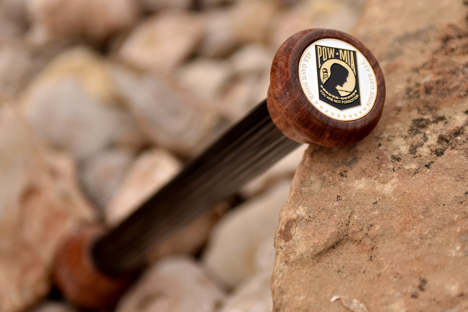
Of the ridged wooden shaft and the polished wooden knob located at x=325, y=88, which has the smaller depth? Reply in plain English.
Between the ridged wooden shaft and the polished wooden knob located at x=325, y=88, the one more in the foreground is the polished wooden knob.
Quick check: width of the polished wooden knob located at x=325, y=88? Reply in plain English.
The real-world width of the polished wooden knob located at x=325, y=88 is close to 2.1 in.
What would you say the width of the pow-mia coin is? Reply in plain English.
To fit around the pow-mia coin, the fingers should spread 1.5 in.
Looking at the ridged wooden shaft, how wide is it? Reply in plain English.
The true width of the ridged wooden shaft is 1.1 in.
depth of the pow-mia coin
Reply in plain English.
From the viewpoint of this photo, the pow-mia coin is 8.5 in away.
